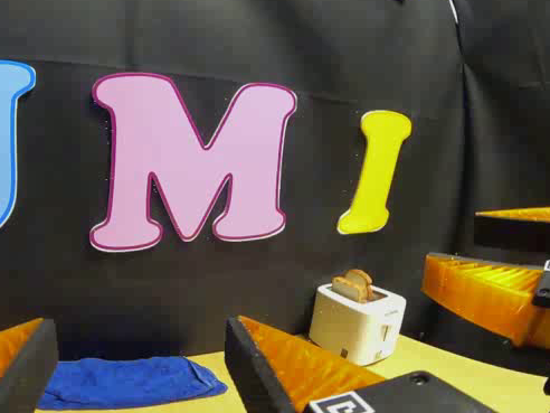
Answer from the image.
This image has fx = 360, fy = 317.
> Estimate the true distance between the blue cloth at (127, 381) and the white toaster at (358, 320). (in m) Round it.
0.46
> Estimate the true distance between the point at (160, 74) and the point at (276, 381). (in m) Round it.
0.52
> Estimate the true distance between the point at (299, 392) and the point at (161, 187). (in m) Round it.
0.50
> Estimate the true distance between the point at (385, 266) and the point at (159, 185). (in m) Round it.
0.60
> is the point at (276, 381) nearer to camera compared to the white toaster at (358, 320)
yep
